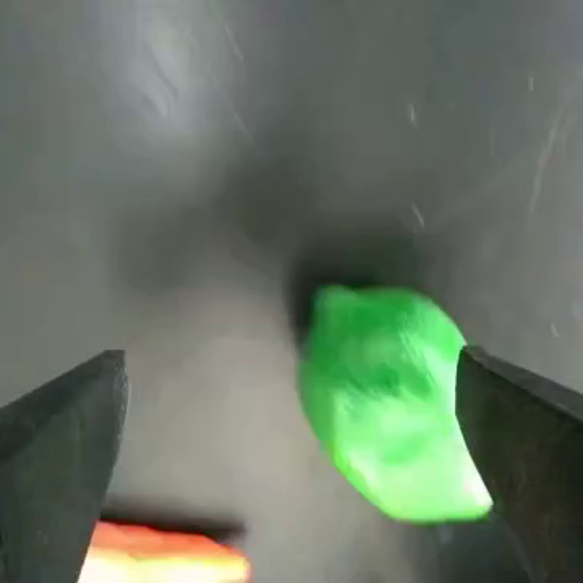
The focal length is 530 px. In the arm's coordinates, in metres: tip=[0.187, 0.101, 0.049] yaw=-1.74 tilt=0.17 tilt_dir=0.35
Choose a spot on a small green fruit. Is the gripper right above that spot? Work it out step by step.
Small green fruit: at (389, 425)
Going straight down, the gripper lands at: (301, 306)
Error right in the image ≈ 0.022 m
Error up in the image ≈ -0.020 m
Image right, in the arm's axes = (cos(yaw), sin(yaw)) = (cos(-1.74), sin(-1.74)) = (-0.168, -0.986)
Image up, in the arm's axes = (-sin(yaw), cos(yaw)) = (0.986, -0.168)
Move = error right * image right + error up * image up = 0.022 * (-0.168, -0.986) + (-0.020) * (0.986, -0.168) = (-0.023, -0.018) m
Target = tip + move = (0.187, 0.101) + (-0.023, -0.018) = (0.164, 0.083) m
Length of the move = sqrt((-0.023)^2 + (-0.018)^2) = 0.029 m
Lined up (within 0.02 m)? 0.029 >= 0.02, so no
